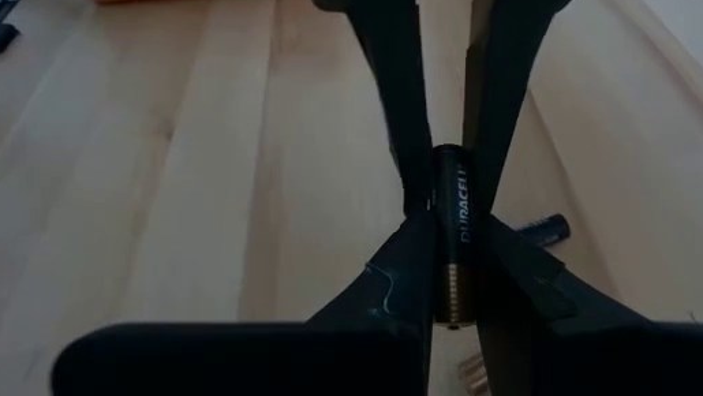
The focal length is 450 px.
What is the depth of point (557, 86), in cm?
22.9
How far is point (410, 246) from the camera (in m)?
0.08
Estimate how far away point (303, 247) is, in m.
0.18
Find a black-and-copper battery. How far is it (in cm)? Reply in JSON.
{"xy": [452, 179], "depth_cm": 10.6}
